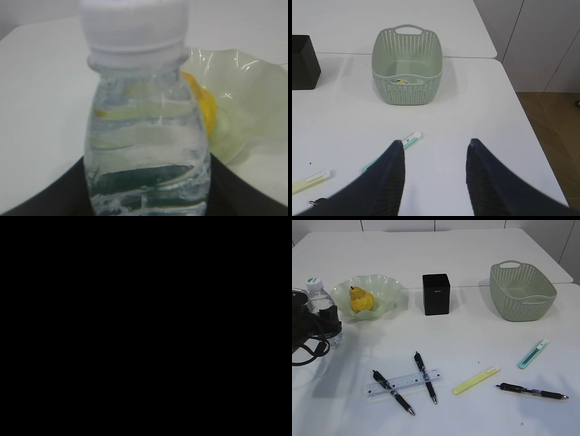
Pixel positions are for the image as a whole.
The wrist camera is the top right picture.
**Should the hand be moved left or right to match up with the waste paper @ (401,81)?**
That's left.

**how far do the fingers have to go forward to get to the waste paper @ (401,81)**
31.4 centimetres or so.

